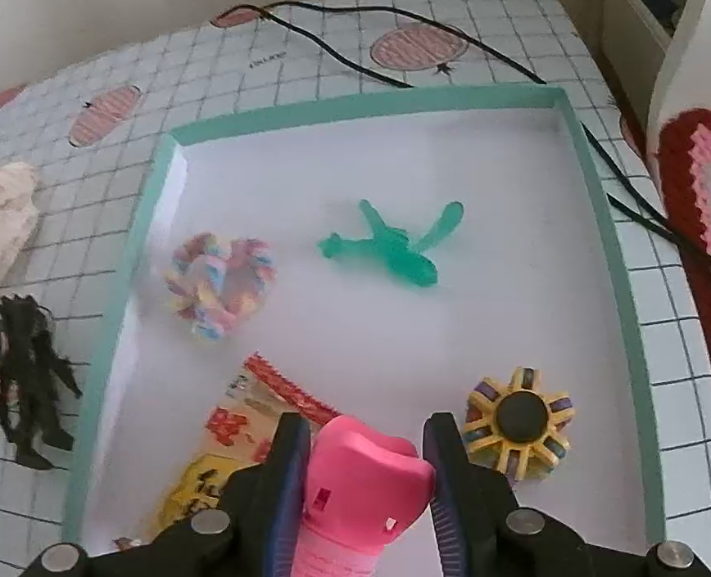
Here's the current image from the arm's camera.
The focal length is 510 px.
Estimate depth: the tray at (622, 291).
about 18.3 cm
What's nearer the camera in this picture, the spot at (418, 24) or the spot at (511, 304)?
the spot at (511, 304)
Along the viewing direction, how far away is the spot at (314, 560)?
about 10.1 cm
how much further back is the spot at (405, 231) compared to the spot at (366, 575)
about 13.7 cm
